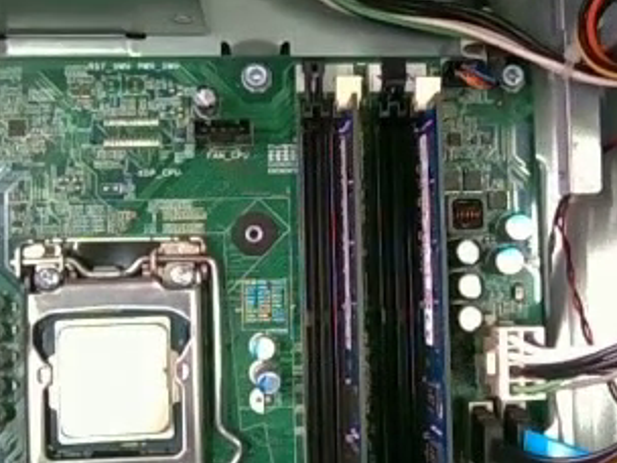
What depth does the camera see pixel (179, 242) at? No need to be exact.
~22 cm

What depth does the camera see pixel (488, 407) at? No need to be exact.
~21 cm

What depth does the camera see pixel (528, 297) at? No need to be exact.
~22 cm

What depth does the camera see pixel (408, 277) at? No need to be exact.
~22 cm

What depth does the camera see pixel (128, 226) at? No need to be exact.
~22 cm

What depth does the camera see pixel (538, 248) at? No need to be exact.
~23 cm

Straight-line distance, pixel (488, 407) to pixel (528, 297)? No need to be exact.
~3 cm

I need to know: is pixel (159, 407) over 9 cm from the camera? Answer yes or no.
Yes

